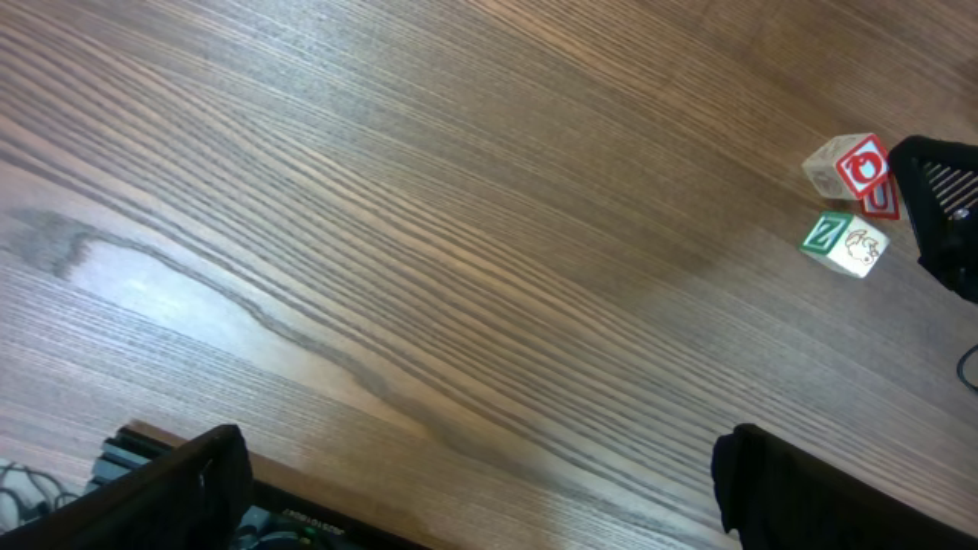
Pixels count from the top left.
From the wrist camera, does the pale wooden cube near (844, 245) show up left or right of the gripper? right
How much approach distance remains between the fingertips and the pale wooden cube near (844, 245)? 0.214 m
